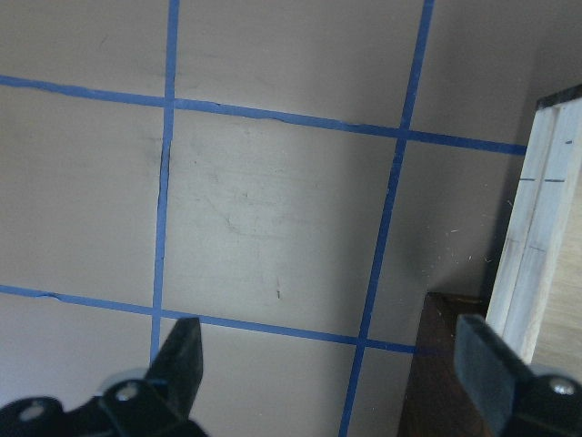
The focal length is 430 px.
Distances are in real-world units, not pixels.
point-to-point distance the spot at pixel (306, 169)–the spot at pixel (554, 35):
0.268 m
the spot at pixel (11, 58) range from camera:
0.430 m
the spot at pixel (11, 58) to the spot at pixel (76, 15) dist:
0.084 m
